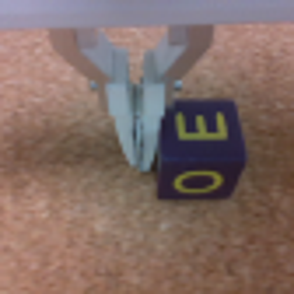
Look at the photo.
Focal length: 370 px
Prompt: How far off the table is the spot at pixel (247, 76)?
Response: 0.000 metres

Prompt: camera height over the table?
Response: 0.155 metres

